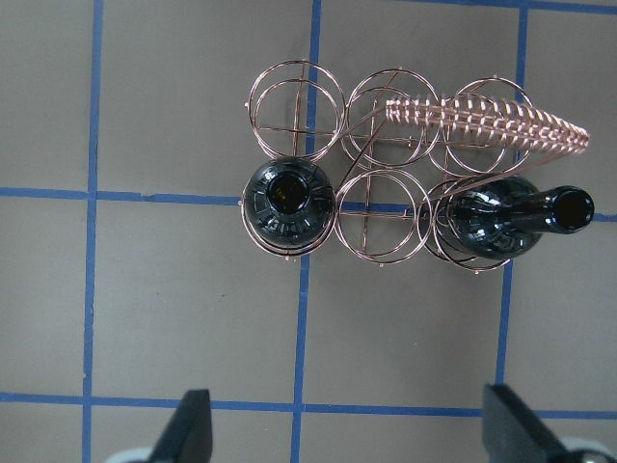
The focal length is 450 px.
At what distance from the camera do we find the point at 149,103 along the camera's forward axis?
502 mm

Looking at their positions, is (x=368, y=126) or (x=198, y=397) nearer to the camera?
(x=198, y=397)

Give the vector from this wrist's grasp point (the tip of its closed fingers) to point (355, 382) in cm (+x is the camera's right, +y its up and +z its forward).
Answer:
(3.8, -12.2, 36.9)

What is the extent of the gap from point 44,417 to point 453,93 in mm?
608

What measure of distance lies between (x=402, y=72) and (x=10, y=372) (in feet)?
1.874

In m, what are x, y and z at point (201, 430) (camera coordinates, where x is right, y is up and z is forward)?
(-0.034, -0.060, 0.133)

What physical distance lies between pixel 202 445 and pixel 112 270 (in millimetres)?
427

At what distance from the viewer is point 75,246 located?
509 mm

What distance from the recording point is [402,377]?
529mm

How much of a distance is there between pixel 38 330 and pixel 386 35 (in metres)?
0.524

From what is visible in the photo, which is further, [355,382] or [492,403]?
[355,382]

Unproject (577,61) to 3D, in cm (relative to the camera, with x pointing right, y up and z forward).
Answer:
(30.6, 19.4, 51.4)

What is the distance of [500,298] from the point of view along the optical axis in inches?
20.74

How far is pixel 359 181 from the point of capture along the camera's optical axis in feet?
1.685

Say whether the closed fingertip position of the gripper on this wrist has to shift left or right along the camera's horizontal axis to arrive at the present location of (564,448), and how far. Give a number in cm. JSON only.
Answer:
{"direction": "right", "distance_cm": 5.2}

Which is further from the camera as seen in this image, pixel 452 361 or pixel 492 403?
pixel 452 361

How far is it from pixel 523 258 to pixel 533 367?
0.133m

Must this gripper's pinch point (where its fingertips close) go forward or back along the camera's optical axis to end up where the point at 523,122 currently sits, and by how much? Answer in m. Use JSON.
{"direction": "forward", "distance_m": 0.031}

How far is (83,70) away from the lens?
49.7cm

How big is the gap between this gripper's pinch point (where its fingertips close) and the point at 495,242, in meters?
0.237

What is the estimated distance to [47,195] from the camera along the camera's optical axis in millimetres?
504

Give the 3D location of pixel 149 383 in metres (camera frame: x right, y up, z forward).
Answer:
(-0.193, -0.181, 0.521)

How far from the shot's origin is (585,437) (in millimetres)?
541

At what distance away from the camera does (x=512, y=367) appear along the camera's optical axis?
532 millimetres

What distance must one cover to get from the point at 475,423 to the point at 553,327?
14.9cm
